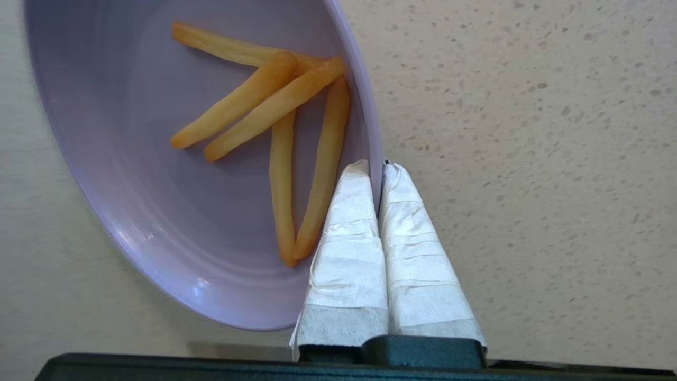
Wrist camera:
**Question:** Nearer to camera: the fries at (283, 138), or the point at (176, 179)?
**Answer:** the fries at (283, 138)

**Question:** For this image, determine the depth of the point at (429, 196).
**Answer:** 20.3cm

**Question:** Looking at this photo, what's the depth of the point at (180, 343)?
**Answer:** 26.2cm

**Question:** I'm trying to tell which is farther from the camera, the point at (294, 248) or the point at (81, 314).
**Answer:** the point at (81, 314)

**Question:** Depth of the point at (611, 165) from the viewer?
**Answer:** 18.7cm

**Question:** What distance is there between the point at (180, 343) and the fries at (283, 138)?
**Answer:** 19.9cm

**Question:** How far would I have to move to get from the point at (611, 165) to the point at (505, 162) in a straight line?
**Answer:** 5.8cm

**Question:** The point at (505, 162) is less than 30cm from camera, true? True or false?
**Answer:** true

